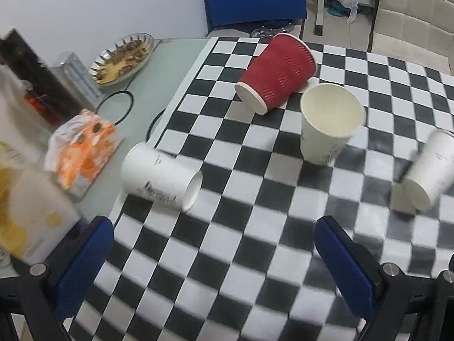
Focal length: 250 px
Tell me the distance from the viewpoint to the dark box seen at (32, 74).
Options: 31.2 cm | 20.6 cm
31.2 cm
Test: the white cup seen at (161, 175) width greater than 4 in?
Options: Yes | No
No
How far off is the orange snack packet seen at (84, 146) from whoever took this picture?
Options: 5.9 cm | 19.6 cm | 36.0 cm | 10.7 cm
36.0 cm
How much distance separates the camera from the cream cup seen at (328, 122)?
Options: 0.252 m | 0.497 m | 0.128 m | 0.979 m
0.252 m
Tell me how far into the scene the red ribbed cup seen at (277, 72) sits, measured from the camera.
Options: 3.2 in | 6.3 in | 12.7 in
12.7 in
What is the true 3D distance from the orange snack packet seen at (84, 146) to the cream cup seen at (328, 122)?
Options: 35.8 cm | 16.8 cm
35.8 cm
